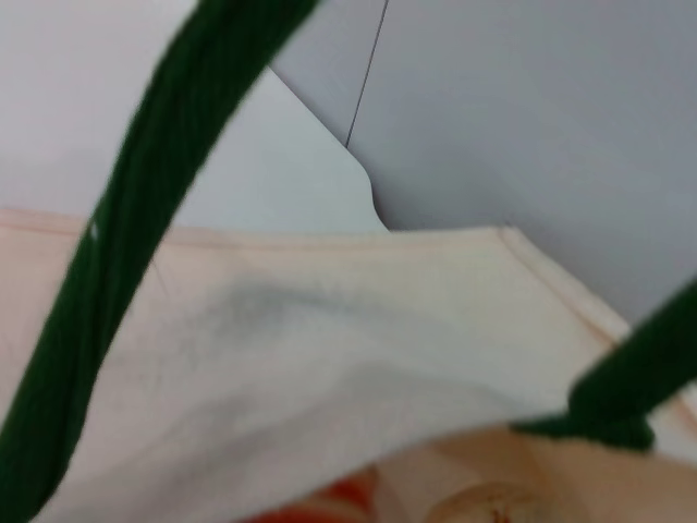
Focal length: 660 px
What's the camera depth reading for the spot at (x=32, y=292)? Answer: Roughly 345 millimetres.
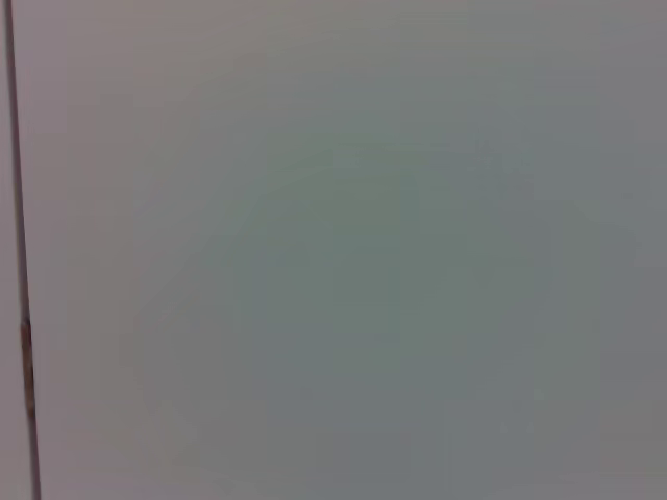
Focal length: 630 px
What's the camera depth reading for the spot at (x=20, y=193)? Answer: Roughly 309 millimetres.
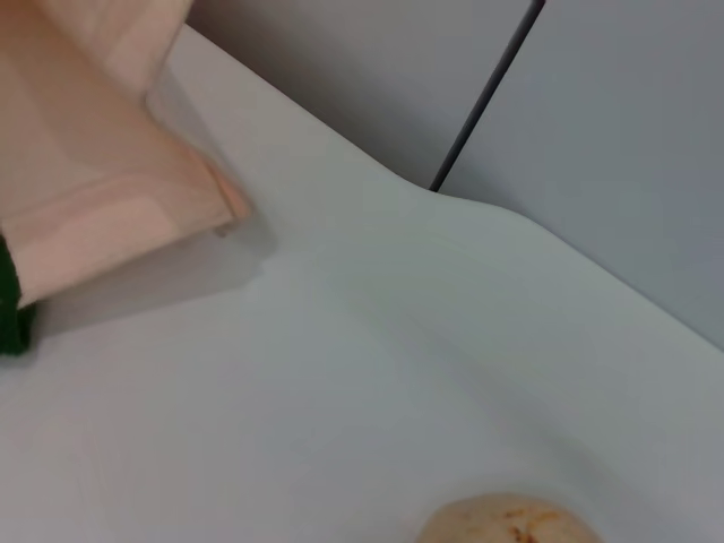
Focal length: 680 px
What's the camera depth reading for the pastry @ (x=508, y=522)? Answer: Roughly 205 millimetres.
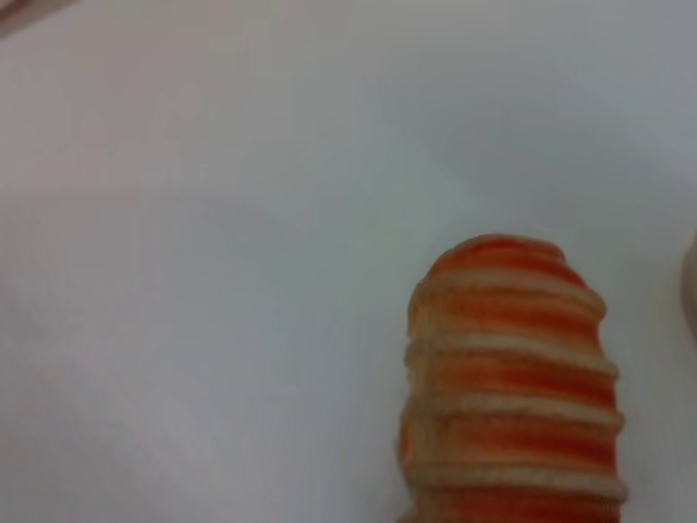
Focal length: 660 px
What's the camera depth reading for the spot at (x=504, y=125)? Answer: Roughly 259 millimetres.
